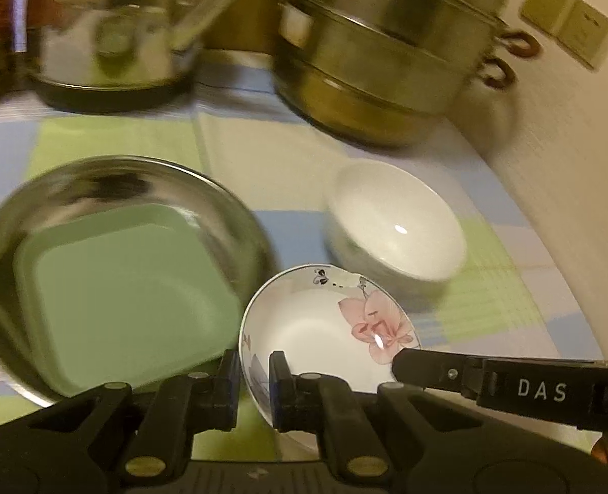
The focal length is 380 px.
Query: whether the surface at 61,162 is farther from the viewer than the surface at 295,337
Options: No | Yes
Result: Yes
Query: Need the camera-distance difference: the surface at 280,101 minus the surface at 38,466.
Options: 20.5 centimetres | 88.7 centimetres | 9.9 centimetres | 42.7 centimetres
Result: 42.7 centimetres
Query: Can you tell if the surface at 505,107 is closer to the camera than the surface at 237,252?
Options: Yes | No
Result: No
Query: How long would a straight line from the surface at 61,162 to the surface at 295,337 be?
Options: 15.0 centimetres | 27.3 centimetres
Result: 27.3 centimetres
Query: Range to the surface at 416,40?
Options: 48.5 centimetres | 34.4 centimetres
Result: 34.4 centimetres
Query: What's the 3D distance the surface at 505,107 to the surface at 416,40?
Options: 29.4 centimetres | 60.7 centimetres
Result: 29.4 centimetres
